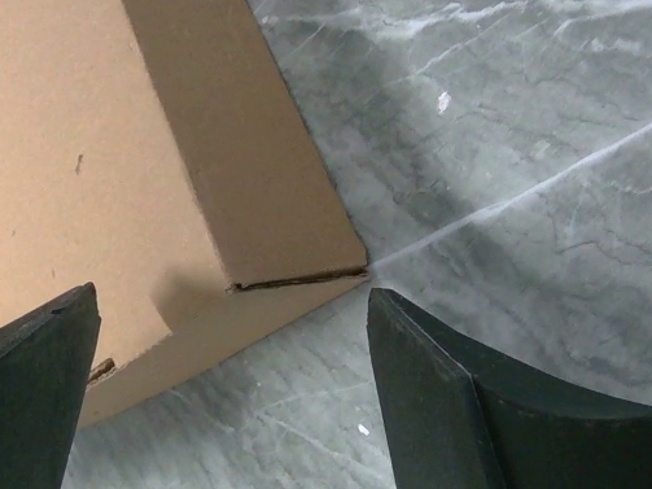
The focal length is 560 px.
Is the box seen at (x=128, y=177) right of the gripper or left of it?
Options: left | right
left
Report the distance the box seen at (x=128, y=177) lies ahead of the fingertips along the gripper's heading.
Options: 15 mm | 23 mm | 57 mm | 36 mm
36 mm
